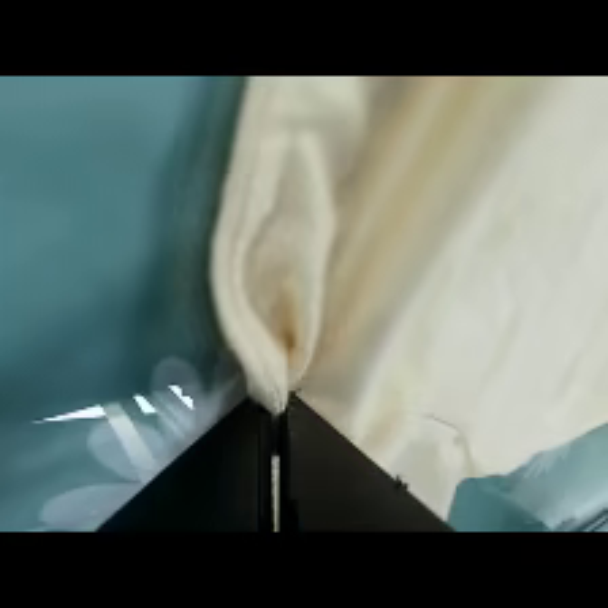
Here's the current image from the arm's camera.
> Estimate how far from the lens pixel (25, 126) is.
11.2 cm.
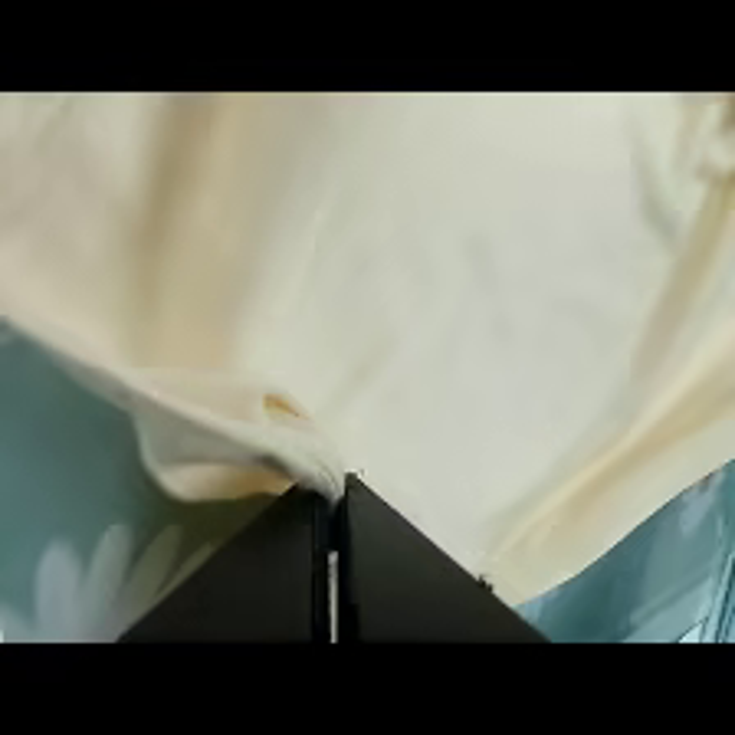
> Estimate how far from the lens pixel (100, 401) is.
22.2 cm.
